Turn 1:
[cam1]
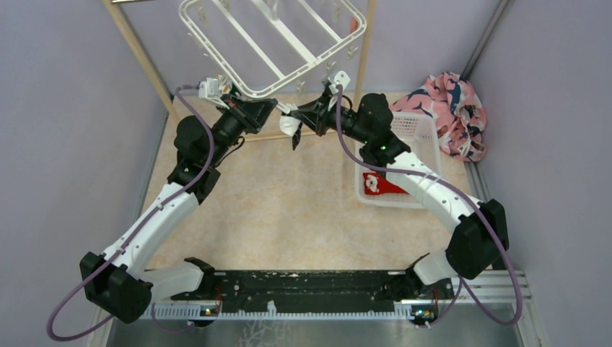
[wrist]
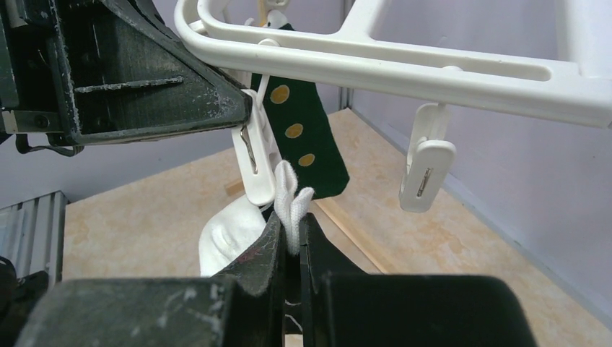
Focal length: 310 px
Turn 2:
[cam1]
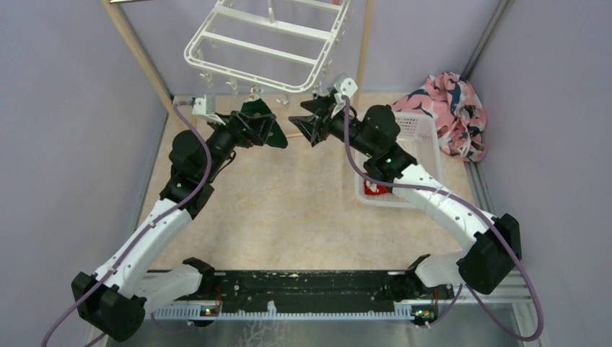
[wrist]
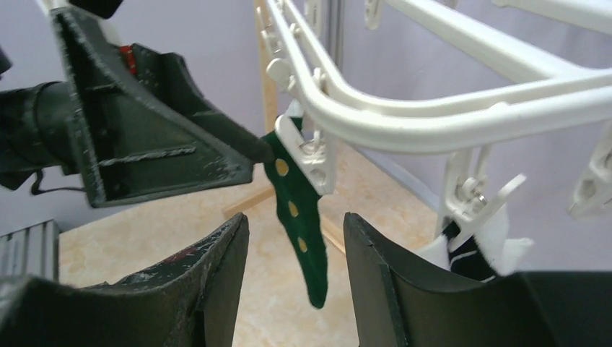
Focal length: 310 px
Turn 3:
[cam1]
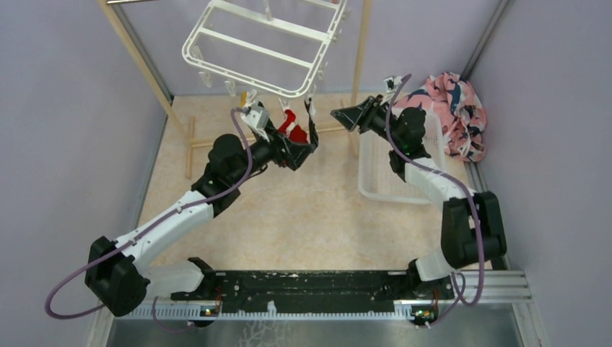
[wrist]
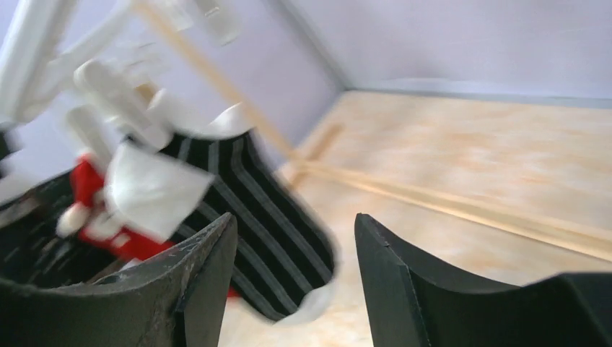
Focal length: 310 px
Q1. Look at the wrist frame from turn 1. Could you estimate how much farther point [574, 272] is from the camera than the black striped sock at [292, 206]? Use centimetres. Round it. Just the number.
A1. 35

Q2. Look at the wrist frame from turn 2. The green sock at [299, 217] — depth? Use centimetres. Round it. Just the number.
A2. 28

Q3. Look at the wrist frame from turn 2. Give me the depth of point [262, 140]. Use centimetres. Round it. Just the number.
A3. 27

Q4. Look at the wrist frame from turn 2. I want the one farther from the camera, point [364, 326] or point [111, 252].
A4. point [111, 252]

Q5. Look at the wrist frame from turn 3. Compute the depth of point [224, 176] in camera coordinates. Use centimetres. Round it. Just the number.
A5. 22

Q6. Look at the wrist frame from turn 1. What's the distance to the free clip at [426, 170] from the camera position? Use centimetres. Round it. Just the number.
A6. 14

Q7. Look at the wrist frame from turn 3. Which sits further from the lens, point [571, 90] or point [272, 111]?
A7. point [272, 111]

